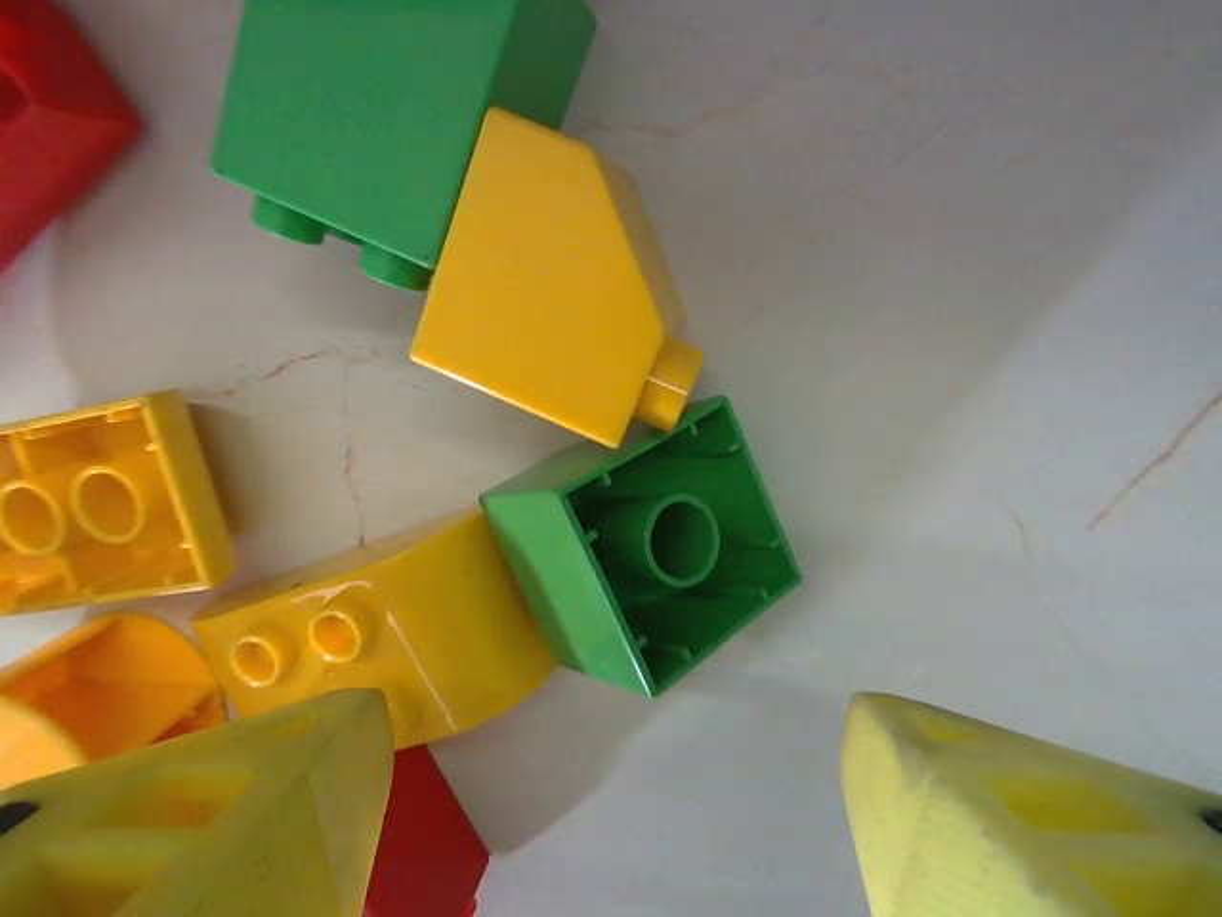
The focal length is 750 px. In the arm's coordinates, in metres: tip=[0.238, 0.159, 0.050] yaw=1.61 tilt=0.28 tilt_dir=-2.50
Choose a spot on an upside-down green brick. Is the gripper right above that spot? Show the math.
Upside-down green brick: at (652, 545)
Where the gripper would land: (627, 693)
Error right in the image ≈ 0.002 m
Error up in the image ≈ 0.016 m
Image right, in the arm's axes = (cos(yaw), sin(yaw)) = (cos(1.61), sin(1.61)) = (-0.039, 0.999)
Image up, in the arm's axes = (-sin(yaw), cos(yaw)) = (-0.999, -0.039)
Move = error right × image right + error up × image up = 0.002 × (-0.039, 0.999) + 0.016 × (-0.999, -0.039) = (-0.016, 0.001) m
Goal = tip + move = (0.238, 0.159) + (-0.016, 0.001) = (0.222, 0.160) m
Length of the move = √((-0.016)² + 0.001²) = 0.016 m
Lined up (within 0.02 m)? 0.016 < 0.02, so yes
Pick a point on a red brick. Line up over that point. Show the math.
Red brick: at (436, 854)
Where the gripper would land: (627, 693)
Error right in the image ≈ -0.037 m
Error up in the image ≈ -0.047 m
Image right, in the arm's axes = (cos(yaw), sin(yaw)) = (cos(1.61), sin(1.61)) = (-0.039, 0.999)
Image up, in the arm's axes = (-sin(yaw), cos(yaw)) = (-0.999, -0.039)
Move = error right × image right + error up × image up = -0.037 × (-0.039, 0.999) + (-0.047) × (-0.999, -0.039) = (0.048, -0.035) m
Goal = tip + move = (0.238, 0.159) + (0.048, -0.035) = (0.286, 0.124) m
Length of the move = √(0.048² + (-0.035)²) = 0.059 m
Already lined up (within 0.02 m)? 0.059 ≥ 0.02, so no
